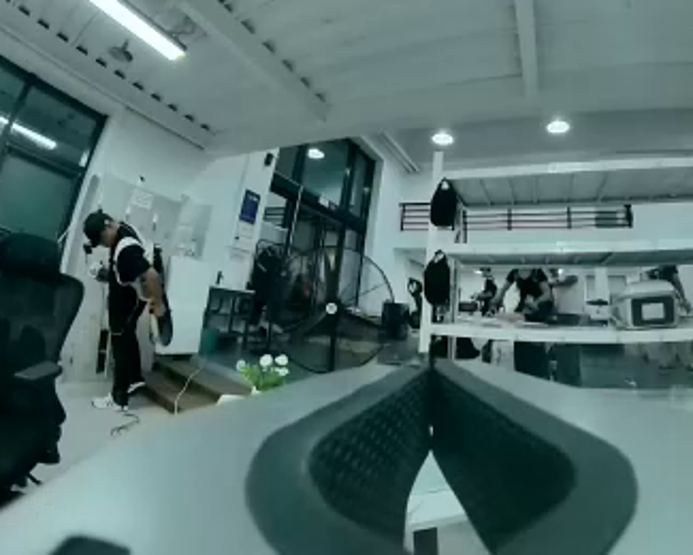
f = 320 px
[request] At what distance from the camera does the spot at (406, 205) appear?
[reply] about 8133 millimeters
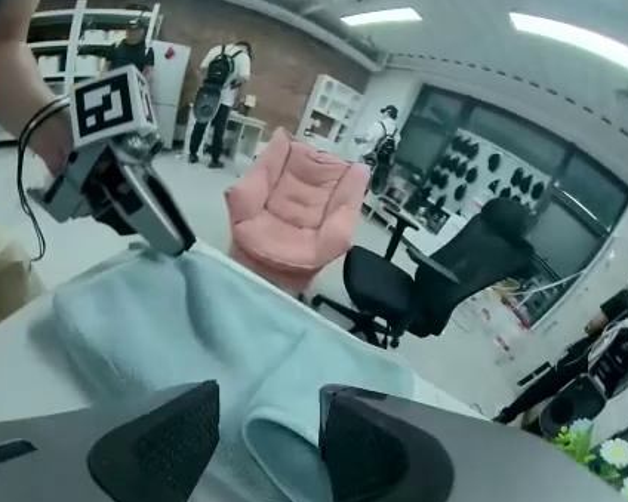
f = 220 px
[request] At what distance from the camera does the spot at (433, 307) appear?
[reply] about 977 millimeters
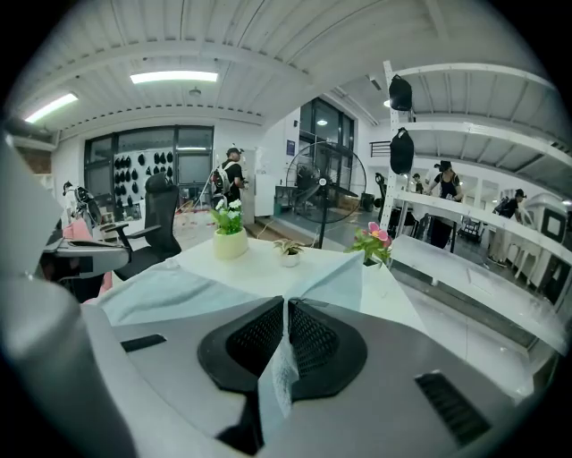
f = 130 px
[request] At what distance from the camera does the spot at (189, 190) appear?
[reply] about 2811 millimeters
